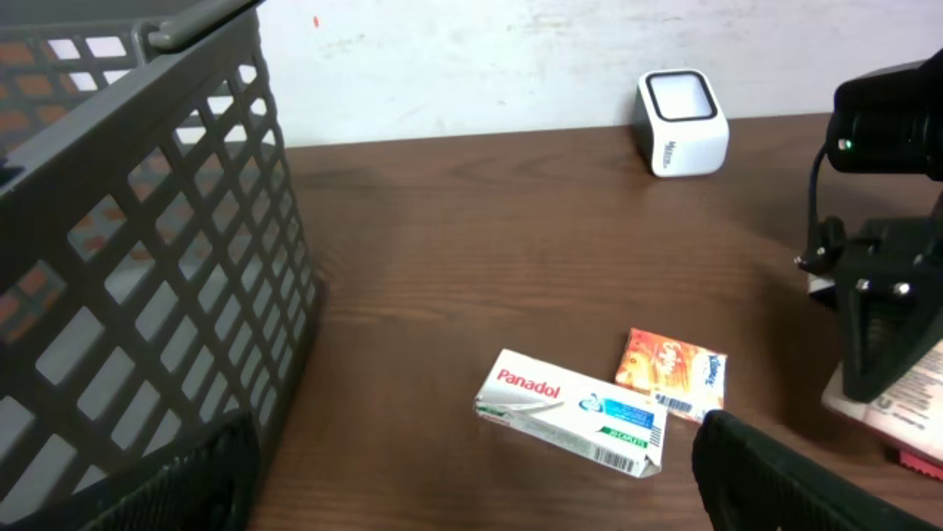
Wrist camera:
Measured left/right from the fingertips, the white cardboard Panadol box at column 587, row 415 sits 3 inches to the right.
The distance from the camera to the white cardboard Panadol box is 13 inches.
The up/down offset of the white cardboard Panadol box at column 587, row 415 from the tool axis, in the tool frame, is 7 inches down.
